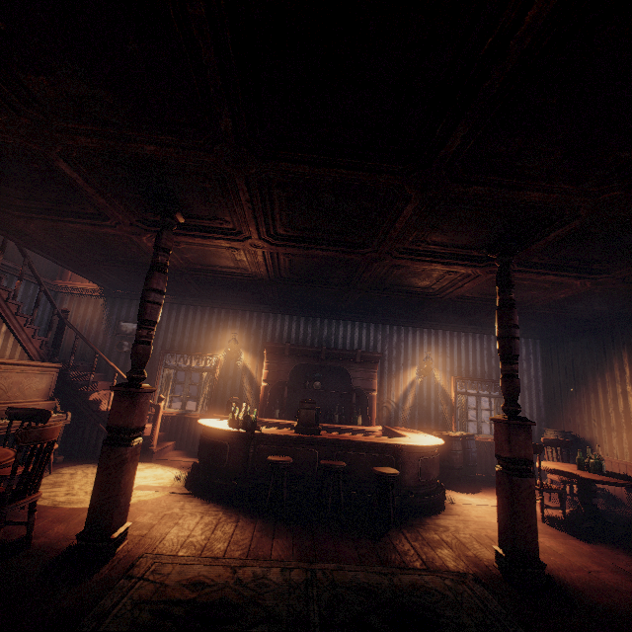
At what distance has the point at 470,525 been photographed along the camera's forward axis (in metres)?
4.75

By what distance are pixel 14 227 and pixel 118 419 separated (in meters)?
4.18

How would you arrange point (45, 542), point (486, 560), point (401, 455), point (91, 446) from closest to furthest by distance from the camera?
point (45, 542), point (486, 560), point (401, 455), point (91, 446)

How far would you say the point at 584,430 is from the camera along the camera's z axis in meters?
7.66

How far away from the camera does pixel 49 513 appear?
13.0 ft

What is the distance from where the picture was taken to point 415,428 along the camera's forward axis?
8539 mm

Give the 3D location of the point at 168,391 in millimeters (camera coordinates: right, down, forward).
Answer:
(-3858, 1974, 8258)

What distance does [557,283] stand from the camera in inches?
218

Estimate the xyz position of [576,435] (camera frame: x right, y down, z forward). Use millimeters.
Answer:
(6468, 2983, 7855)

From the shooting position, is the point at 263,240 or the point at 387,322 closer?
the point at 263,240

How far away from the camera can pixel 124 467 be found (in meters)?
3.33

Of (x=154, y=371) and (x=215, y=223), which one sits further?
(x=154, y=371)

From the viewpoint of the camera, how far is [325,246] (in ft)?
16.0

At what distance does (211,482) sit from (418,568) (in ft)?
11.7

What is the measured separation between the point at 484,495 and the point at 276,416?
480 centimetres

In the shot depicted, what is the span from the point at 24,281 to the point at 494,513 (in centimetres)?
1116

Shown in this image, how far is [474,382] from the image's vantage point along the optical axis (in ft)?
29.0

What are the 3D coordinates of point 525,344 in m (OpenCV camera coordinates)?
(6.15, 0.83, 9.27)

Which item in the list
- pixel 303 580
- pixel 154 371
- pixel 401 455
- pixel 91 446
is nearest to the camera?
pixel 303 580

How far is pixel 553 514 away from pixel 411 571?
397 cm

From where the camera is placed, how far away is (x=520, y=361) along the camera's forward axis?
9.13m

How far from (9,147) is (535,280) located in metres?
7.41
